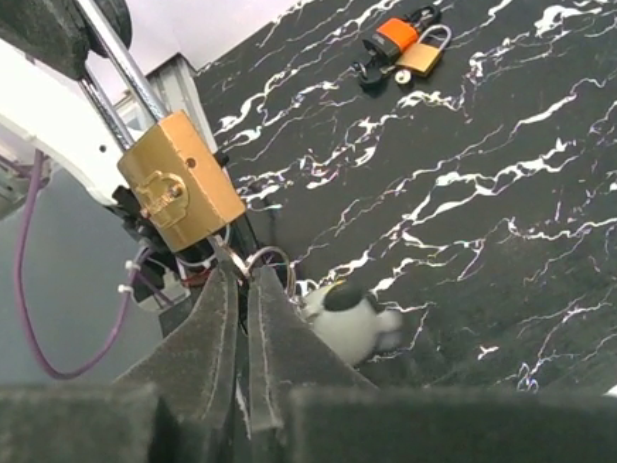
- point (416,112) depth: 60.9 cm
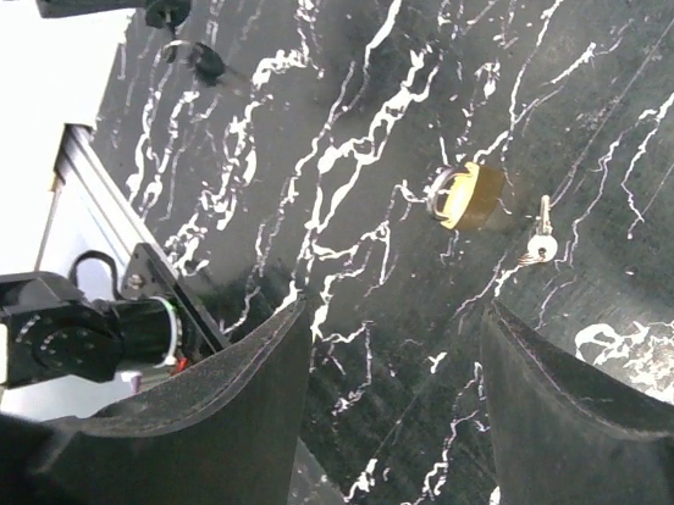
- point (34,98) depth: 63.6 cm
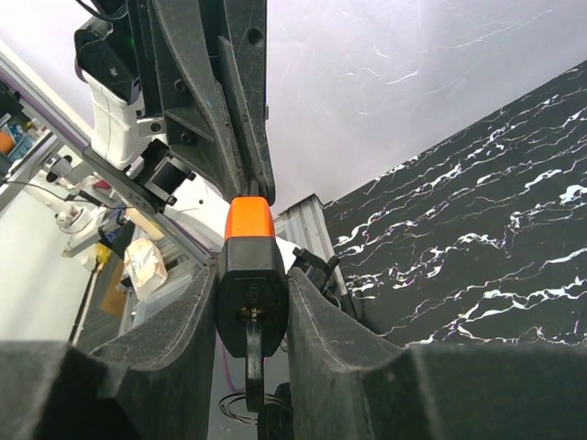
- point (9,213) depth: 249.5 cm
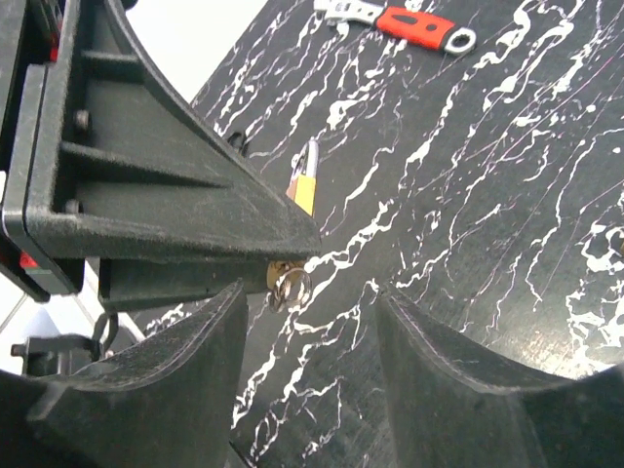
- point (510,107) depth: 41.1 cm
